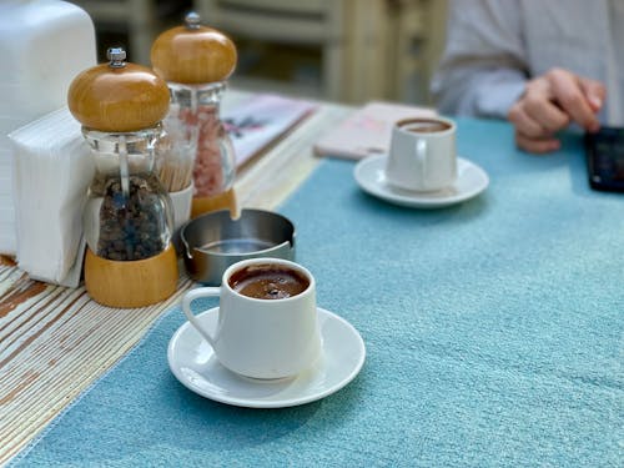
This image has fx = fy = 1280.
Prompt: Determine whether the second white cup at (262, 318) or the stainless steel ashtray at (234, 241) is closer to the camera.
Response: the second white cup

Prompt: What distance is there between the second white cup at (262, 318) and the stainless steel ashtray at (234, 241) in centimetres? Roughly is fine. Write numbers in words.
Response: twenty centimetres

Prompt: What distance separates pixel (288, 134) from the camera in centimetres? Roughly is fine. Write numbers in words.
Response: one hundred twenty centimetres

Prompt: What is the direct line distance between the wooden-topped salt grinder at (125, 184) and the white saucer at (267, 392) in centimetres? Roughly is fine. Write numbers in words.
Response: eighteen centimetres

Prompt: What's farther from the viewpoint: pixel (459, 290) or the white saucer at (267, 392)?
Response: pixel (459, 290)

